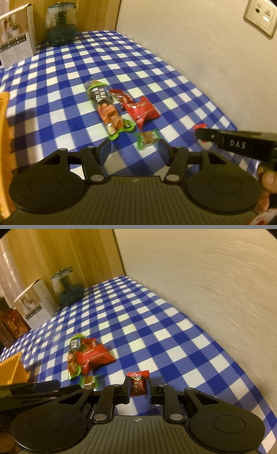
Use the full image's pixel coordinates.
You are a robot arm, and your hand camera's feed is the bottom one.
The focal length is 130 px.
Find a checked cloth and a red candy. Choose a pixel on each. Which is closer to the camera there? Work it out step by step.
Checked cloth: pixel (156, 326), depth ≈ 27.4 cm
Red candy: pixel (138, 384), depth ≈ 13.5 cm
Depths: 13.5 < 27.4
Closer: red candy
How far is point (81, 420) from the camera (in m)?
0.051
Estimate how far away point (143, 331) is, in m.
0.272
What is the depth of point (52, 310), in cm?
47.8
